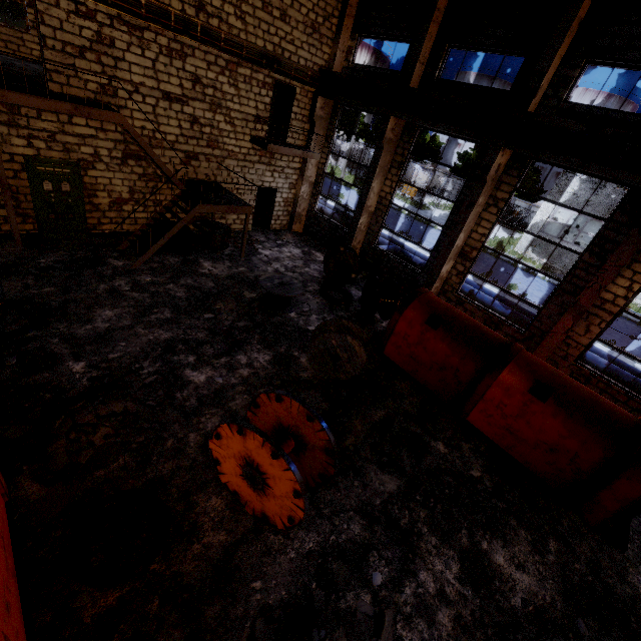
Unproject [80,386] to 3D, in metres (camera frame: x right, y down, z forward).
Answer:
(-4.92, 1.35, 6.57)

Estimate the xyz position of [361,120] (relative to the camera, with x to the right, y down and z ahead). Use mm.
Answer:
(7008, -34523, 55375)

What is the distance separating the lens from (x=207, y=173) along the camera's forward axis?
13.6m

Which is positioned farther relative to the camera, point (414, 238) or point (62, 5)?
point (414, 238)

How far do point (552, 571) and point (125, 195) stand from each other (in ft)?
53.2

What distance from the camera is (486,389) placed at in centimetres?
815

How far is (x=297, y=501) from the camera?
459cm

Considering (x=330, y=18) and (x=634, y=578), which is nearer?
(x=634, y=578)

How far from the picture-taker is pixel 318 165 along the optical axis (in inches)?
658

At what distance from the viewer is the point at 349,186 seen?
126 ft

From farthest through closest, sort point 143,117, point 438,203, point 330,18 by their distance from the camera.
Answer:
1. point 438,203
2. point 330,18
3. point 143,117

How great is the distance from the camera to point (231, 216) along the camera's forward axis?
51.0 ft

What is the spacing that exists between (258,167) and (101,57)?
658cm

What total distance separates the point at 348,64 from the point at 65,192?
1261 cm

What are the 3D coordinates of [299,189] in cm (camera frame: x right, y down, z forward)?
(-109, -691, 1694)

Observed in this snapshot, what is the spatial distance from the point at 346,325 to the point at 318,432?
160 inches

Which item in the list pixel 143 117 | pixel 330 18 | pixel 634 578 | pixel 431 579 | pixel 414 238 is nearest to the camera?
pixel 431 579

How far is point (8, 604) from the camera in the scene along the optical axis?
330 centimetres

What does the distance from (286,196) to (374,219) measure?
201 inches

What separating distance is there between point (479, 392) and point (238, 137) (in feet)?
44.0

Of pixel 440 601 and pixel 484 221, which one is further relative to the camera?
pixel 484 221

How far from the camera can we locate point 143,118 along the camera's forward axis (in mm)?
11156

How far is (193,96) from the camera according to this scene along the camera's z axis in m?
11.8
